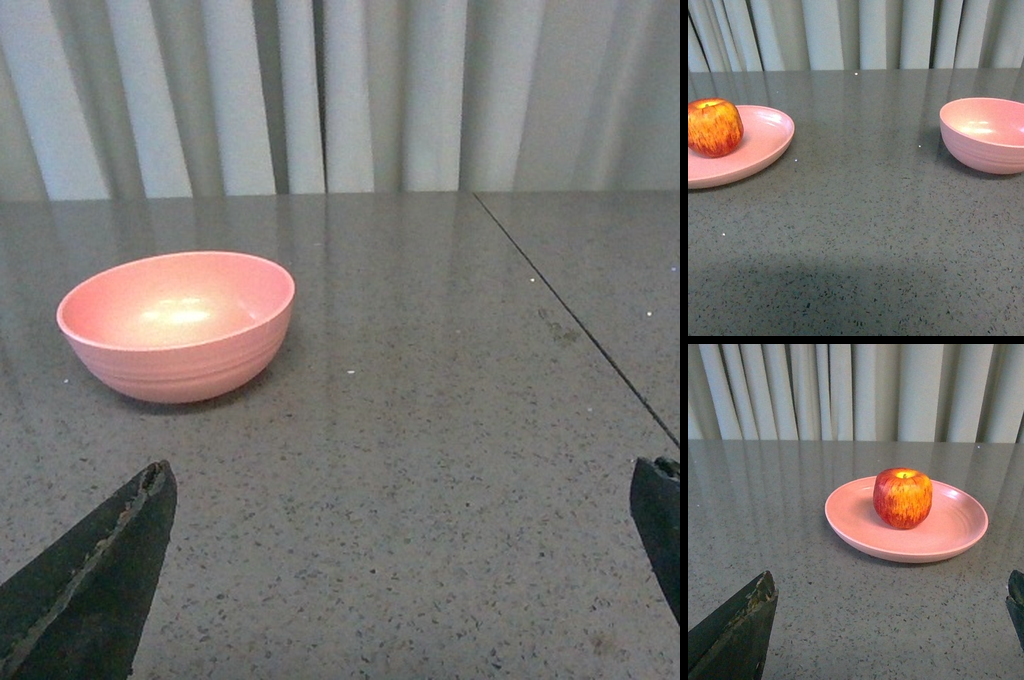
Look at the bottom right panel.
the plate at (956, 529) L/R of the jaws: right
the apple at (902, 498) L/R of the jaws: right
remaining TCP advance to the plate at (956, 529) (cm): 20.7
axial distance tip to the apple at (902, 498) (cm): 19.9
